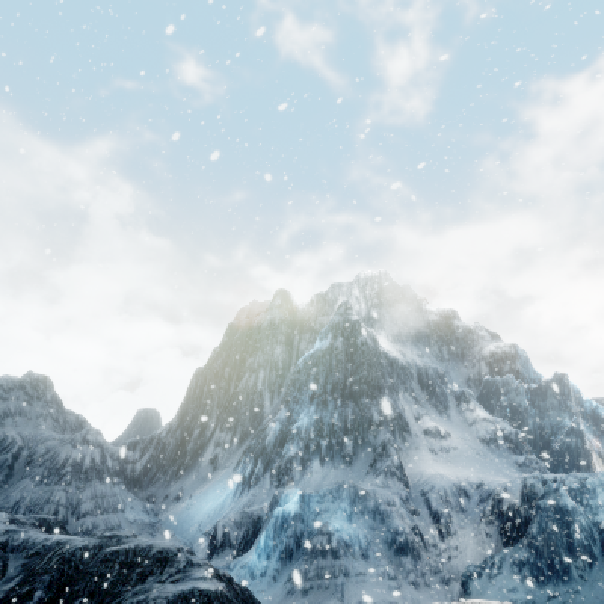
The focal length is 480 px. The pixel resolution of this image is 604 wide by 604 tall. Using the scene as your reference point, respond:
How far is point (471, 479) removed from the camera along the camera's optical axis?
26.9 m

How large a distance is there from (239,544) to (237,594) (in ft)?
35.2

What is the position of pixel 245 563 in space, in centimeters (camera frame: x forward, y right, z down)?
(2067, -223, 1107)

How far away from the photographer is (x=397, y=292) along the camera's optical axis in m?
53.9

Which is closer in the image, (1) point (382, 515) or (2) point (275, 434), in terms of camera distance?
(1) point (382, 515)

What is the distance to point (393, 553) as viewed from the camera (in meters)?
19.6

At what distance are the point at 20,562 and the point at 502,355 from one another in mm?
39556

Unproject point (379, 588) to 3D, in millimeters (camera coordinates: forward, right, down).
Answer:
(17632, 2947, 10623)

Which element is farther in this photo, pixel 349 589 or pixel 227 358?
pixel 227 358

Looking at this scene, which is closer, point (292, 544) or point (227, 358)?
point (292, 544)

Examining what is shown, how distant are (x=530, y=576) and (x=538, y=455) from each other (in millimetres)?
19180

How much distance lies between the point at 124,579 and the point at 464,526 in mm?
15498

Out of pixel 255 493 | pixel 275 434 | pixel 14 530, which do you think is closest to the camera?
pixel 14 530

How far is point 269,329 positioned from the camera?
48850 millimetres

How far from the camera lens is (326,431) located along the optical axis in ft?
105

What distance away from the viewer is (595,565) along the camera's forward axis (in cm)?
1805

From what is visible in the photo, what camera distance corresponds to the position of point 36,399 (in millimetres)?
35434

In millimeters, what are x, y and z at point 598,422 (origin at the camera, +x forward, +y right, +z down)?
(37850, 24820, 10270)

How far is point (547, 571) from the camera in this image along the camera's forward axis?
18.5m

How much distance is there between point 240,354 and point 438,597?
33.1 meters

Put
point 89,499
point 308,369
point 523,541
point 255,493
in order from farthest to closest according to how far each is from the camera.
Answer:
point 308,369 → point 255,493 → point 89,499 → point 523,541

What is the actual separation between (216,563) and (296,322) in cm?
3127

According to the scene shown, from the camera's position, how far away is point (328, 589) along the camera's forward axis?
17.5 m
